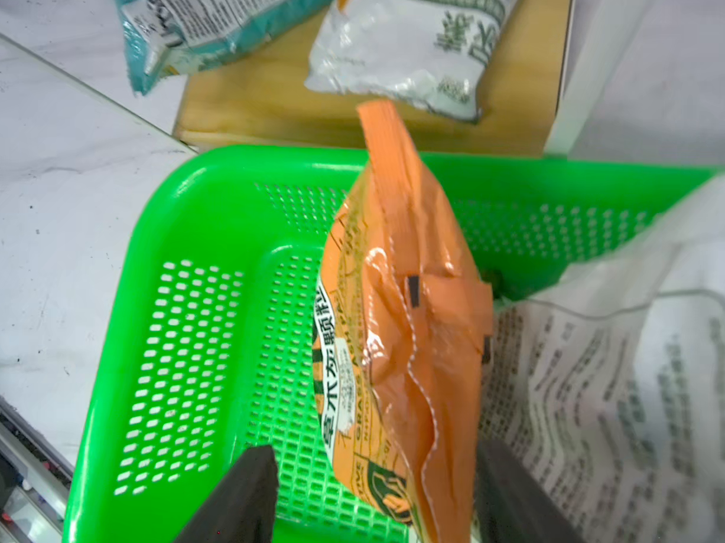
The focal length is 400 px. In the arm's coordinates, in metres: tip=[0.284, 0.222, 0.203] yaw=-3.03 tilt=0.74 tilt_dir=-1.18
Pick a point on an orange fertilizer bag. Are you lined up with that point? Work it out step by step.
Orange fertilizer bag: pixel (403, 301)
Where the gripper would land if lowered straight down: (394, 439)
Error right in the image ≈ 0.003 m
Error up in the image ≈ 0.039 m
Image right, in the arm's axes = (cos(yaw), sin(yaw)) = (cos(-3.03), sin(-3.03)) = (-0.994, -0.111)
Image up, in the arm's axes = (-sin(yaw), cos(yaw)) = (0.111, -0.994)
Move = error right × image right + error up × image up = 0.003 × (-0.994, -0.111) + 0.039 × (0.111, -0.994) = (0.001, -0.039) m
Target = tip + move = (0.284, 0.222) + (0.001, -0.039) = (0.285, 0.183) m
Distance to move = √(0.001² + (-0.039)²) = 0.039 m
Lined up (within 0.02 m)? 0.039 ≥ 0.02, so no
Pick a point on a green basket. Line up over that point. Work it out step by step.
Green basket: pixel (202, 387)
Where the gripper would land if lowered straight down: (394, 439)
Error right in the image ≈ -0.163 m
Error up in the image ≈ -0.004 m
Image right, in the arm's axes = (cos(yaw), sin(yaw)) = (cos(-3.03), sin(-3.03)) = (-0.994, -0.111)
Image up, in the arm's axes = (-sin(yaw), cos(yaw)) = (0.111, -0.994)
Move = error right × image right + error up × image up = -0.163 × (-0.994, -0.111) + (-0.004) × (0.111, -0.994) = (0.162, 0.022) m
Target = tip + move = (0.284, 0.222) + (0.162, 0.022) = (0.446, 0.244) m
Distance to move = √(0.162² + 0.022²) = 0.163 m
Already lined up (within 0.02 m)? 0.163 ≥ 0.02, so no
